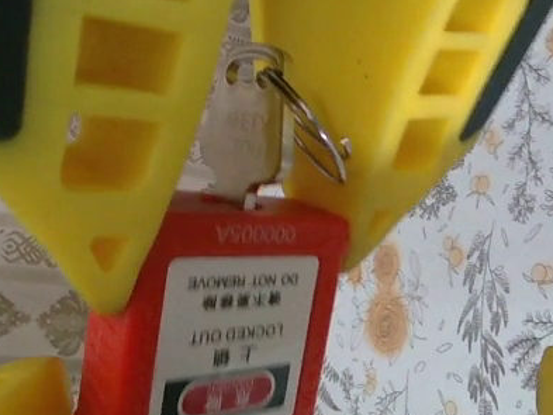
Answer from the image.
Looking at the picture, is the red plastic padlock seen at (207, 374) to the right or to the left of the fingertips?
left

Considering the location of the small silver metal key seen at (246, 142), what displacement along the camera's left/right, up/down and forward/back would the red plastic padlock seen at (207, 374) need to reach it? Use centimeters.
0.6 right, 3.6 up and 0.5 forward

